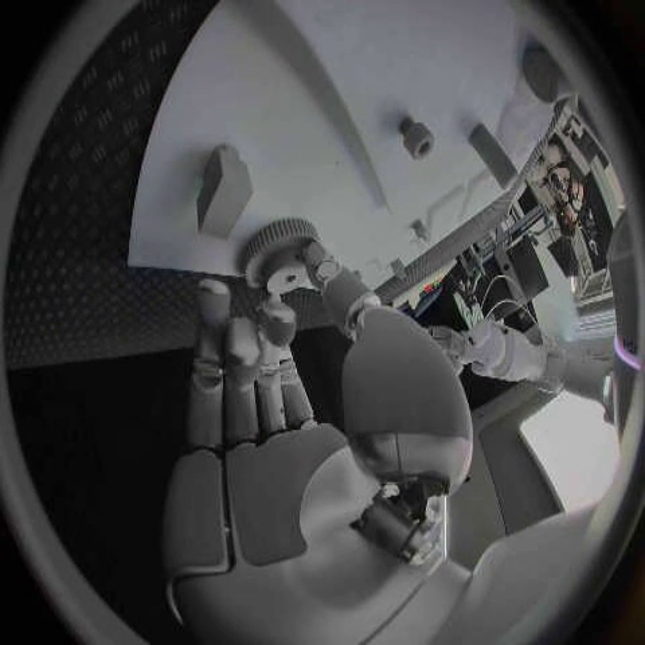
Question: Is a gear in the frame? Reply YES or NO.
Answer: YES

Question: Depth of the surface at 203,198 from the viewer (mm)?
Answer: Roughly 51 mm

